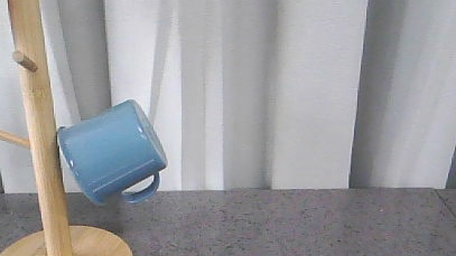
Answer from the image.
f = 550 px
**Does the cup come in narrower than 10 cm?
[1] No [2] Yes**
2

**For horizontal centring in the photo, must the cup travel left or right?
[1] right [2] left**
1

